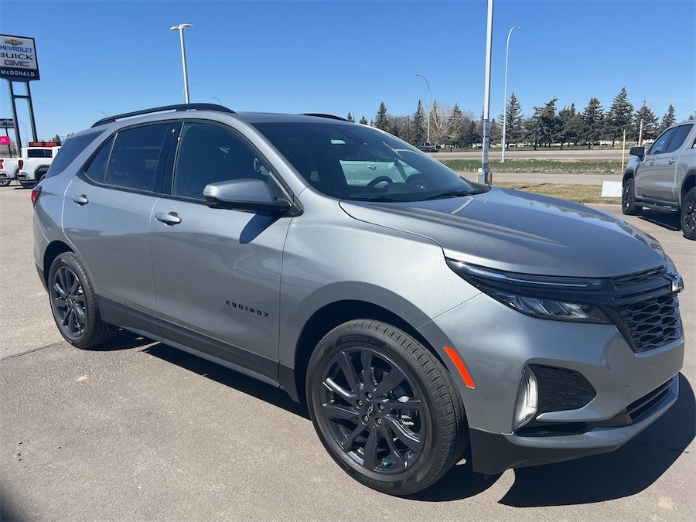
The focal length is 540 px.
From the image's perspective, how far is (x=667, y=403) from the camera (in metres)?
2.56

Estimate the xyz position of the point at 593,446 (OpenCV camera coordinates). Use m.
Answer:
(0.99, 0.75, 2.18)

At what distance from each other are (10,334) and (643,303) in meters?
5.00

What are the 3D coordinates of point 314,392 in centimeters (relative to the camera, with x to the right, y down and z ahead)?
(-17, 67, 277)

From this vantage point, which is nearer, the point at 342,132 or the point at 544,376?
the point at 544,376

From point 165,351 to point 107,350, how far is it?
1.56 ft

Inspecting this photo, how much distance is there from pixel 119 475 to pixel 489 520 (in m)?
1.83

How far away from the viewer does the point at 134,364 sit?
4.17m

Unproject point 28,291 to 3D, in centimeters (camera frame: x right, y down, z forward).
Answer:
(-375, 35, 638)

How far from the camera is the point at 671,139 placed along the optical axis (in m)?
9.70

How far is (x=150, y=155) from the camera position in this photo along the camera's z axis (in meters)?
3.74

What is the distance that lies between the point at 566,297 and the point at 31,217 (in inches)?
571

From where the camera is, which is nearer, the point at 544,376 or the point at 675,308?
the point at 544,376

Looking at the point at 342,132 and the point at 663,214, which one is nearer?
the point at 342,132

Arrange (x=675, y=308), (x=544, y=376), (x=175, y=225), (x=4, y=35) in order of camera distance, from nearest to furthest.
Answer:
(x=544, y=376), (x=675, y=308), (x=175, y=225), (x=4, y=35)

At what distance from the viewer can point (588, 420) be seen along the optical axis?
2.17 meters

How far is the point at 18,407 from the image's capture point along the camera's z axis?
3.52 m

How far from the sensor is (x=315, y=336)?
2812 millimetres

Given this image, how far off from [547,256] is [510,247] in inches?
6.1

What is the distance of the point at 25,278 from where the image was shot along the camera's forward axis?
22.9 ft

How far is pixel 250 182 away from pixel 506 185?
60.7ft

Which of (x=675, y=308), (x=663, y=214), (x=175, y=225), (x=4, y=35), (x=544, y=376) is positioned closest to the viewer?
(x=544, y=376)

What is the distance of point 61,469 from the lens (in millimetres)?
2836
